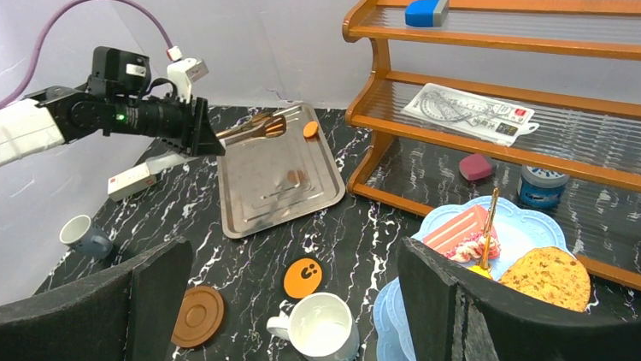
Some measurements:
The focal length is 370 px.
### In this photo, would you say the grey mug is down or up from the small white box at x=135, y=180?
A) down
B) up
A) down

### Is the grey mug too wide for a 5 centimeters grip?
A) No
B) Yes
B) Yes

